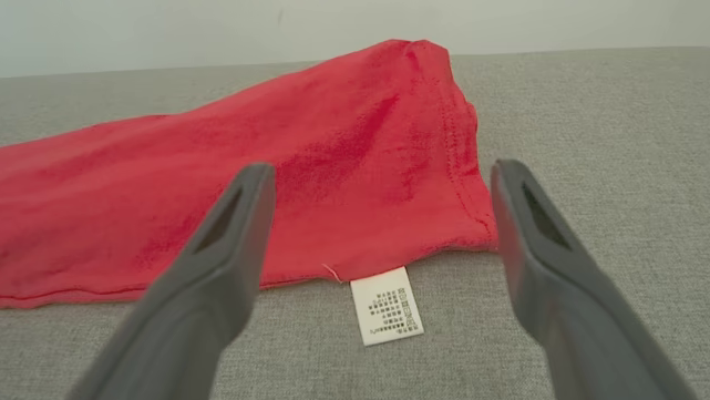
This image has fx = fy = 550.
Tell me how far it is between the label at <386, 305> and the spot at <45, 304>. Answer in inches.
about 6.3 in
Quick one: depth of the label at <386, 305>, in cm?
about 24.4 cm
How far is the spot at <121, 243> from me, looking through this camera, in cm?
about 26.7 cm
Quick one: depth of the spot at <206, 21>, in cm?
about 66.7 cm
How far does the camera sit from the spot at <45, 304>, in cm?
about 26.7 cm
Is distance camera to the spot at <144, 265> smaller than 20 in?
yes
